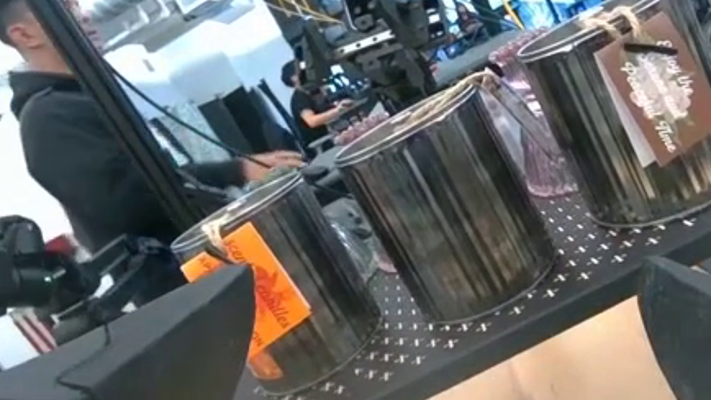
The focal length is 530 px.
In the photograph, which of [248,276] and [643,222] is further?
[643,222]

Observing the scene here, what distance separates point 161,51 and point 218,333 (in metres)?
4.379

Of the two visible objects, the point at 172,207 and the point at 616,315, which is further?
the point at 172,207

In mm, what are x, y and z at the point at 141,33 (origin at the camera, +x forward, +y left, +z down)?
(3996, 1555, -1221)

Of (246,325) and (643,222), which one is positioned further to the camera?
(643,222)

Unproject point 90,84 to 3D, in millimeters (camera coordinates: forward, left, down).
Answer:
(716, 342, -151)

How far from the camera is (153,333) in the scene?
76 mm

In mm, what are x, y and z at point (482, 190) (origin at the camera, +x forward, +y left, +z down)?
(216, -53, -4)

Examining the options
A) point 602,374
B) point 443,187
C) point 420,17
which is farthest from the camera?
point 420,17

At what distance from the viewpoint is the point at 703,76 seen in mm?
196

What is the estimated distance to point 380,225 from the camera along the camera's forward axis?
0.234 m

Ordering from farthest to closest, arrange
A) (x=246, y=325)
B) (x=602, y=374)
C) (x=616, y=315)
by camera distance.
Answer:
(x=616, y=315) > (x=602, y=374) > (x=246, y=325)

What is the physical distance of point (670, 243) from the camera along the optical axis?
0.203 meters

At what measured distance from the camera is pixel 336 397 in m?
0.236

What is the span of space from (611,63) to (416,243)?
0.106 metres

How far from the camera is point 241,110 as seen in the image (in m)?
3.990

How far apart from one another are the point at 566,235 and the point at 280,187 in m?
0.140

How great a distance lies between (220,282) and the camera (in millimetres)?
95

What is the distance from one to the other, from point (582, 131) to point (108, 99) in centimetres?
67.0

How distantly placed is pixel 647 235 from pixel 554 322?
5.6 cm

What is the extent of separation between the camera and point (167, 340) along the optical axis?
77mm

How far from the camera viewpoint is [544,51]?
0.218 m

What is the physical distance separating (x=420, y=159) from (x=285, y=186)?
74 millimetres
